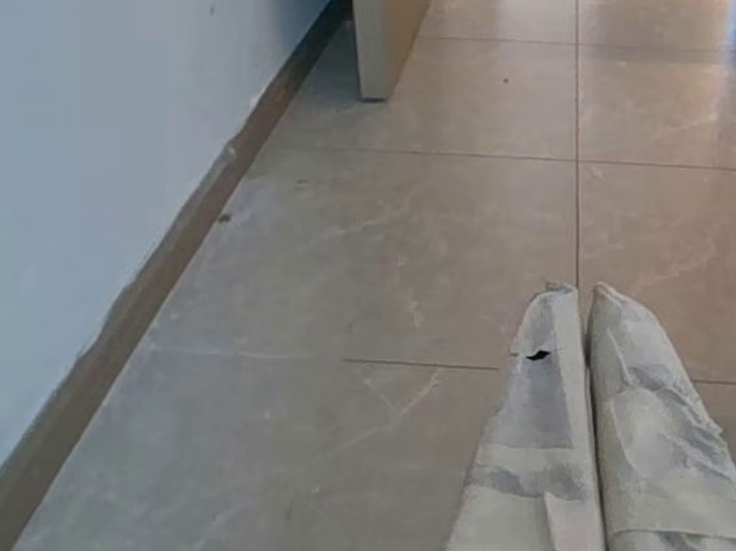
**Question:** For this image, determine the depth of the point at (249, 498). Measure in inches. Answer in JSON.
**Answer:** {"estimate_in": 39.0}

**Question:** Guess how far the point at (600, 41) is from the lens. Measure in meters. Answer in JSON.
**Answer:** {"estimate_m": 2.160}

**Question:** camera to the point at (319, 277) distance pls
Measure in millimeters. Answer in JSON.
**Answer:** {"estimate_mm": 1355}

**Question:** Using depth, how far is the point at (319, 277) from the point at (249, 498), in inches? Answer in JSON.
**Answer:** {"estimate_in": 17.6}

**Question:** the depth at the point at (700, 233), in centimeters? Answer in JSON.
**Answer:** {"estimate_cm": 139.9}

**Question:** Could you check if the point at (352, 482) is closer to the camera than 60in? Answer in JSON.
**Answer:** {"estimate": true}

